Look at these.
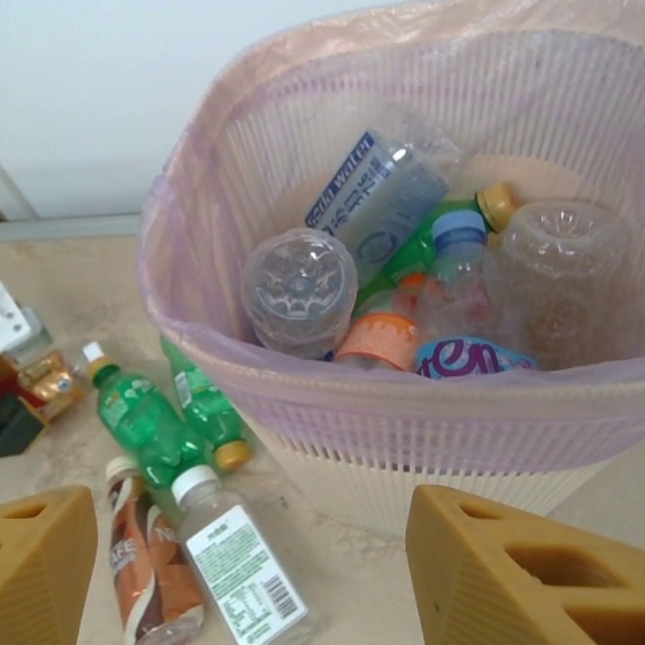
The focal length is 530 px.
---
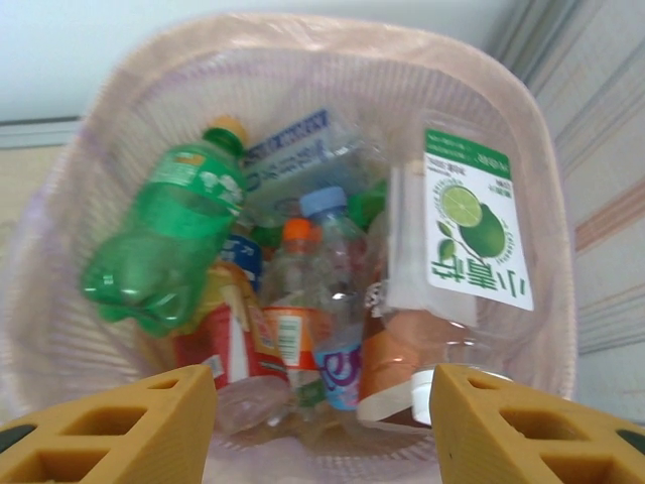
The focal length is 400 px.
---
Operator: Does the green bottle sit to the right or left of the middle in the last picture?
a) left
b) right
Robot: a) left
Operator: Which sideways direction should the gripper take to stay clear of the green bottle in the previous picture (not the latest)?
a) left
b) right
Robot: b) right
